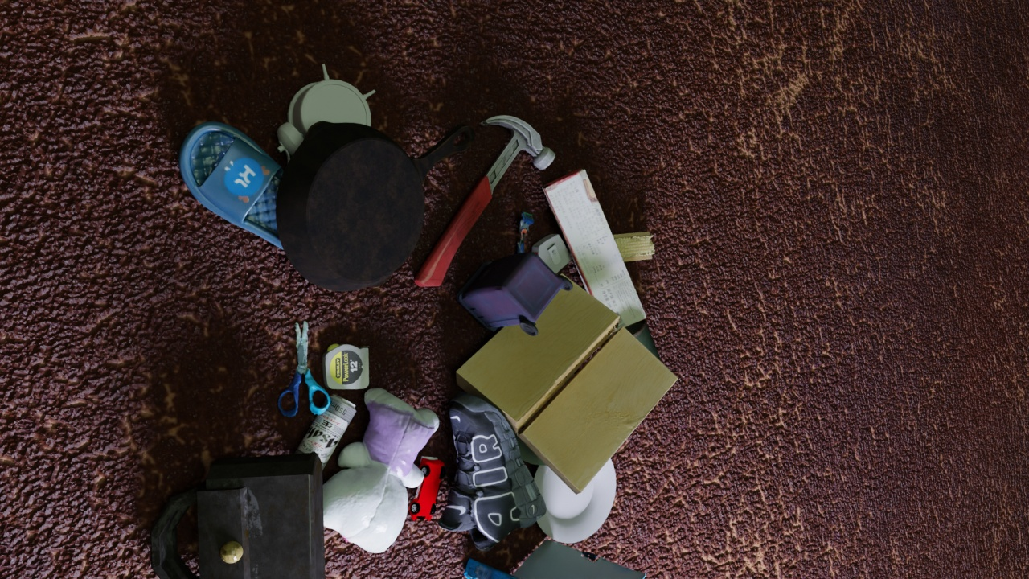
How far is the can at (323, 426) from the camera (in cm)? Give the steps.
Edge pixels: (340, 396), (306, 453)
True size across the line of sight ≈ 8.9 cm
Size in the image = √((340 − 306)² + (453 − 396)²) = 66 px
Focal length ≈ 740 px
Depth = focal length × true size ÷ size in the image = 740 × 8.9 ÷ 66 = 99.8 cm
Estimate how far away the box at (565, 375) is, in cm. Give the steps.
Edge pixels: (498, 330), (623, 445)
True size across the line of sight ≈ 26.0 cm
Size in the image = √((623 − 498)² + (445 − 330)²) = 170 px
Depth = focal length × true size ÷ size in the image = 740 × 26.0 ÷ 170 = 113.2 cm
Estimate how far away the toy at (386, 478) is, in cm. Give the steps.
Edge pixels: (410, 404), (348, 541)
True size across the line of sight ≈ 20.7 cm
Size in the image = √((410 − 348)² + (541 − 404)²) = 150 px
Depth = focal length × true size ÷ size in the image = 740 × 20.7 ÷ 150 = 102.1 cm
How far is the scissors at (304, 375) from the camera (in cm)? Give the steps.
Edge pixels: (295, 323), (323, 414)
True size across the line of sight ≈ 12.7 cm
Size in the image = √((323 − 295)² + (414 − 323)²) = 95 px
Depth = focal length × true size ÷ size in the image = 740 × 12.7 ÷ 95 = 98.9 cm
